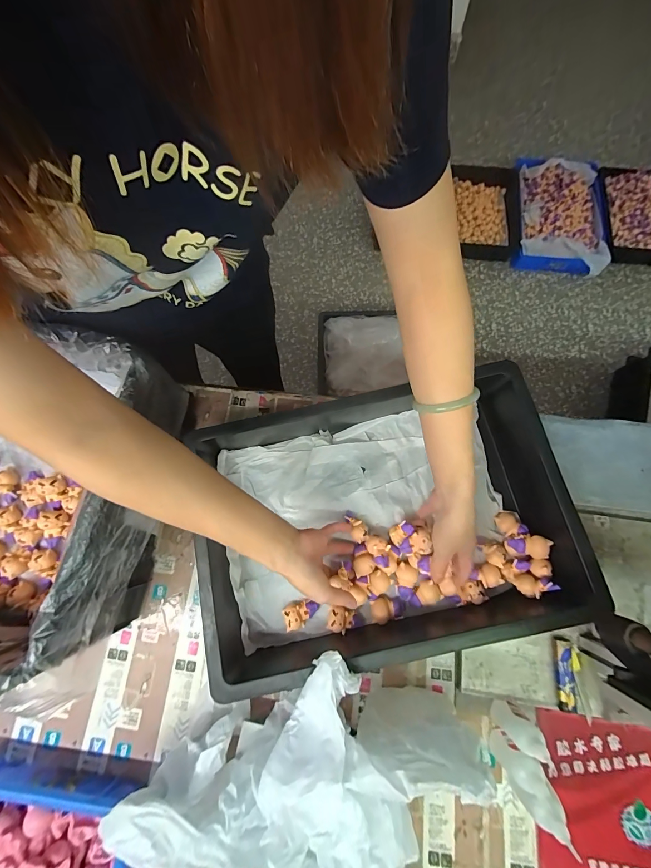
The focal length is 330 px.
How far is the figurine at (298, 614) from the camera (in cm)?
43.1
